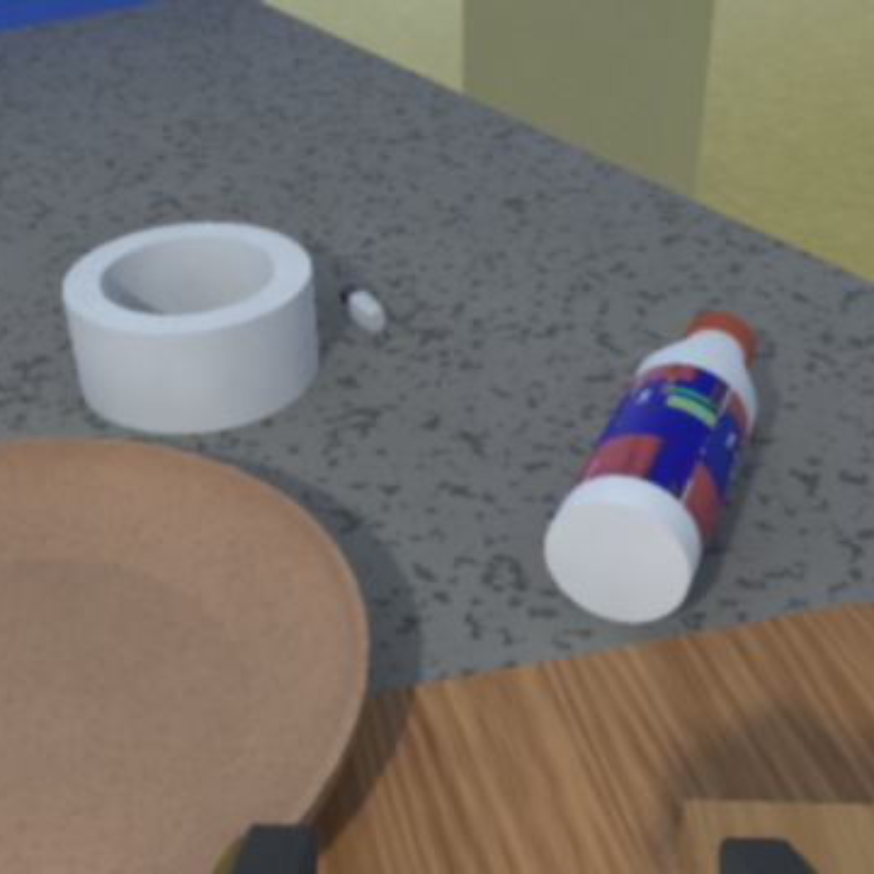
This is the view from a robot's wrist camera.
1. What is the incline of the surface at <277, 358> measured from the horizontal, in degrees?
90°
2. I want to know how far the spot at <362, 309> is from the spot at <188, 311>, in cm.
8.3 cm
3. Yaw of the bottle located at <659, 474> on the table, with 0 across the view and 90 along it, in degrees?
67°
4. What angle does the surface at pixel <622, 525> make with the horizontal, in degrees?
90°
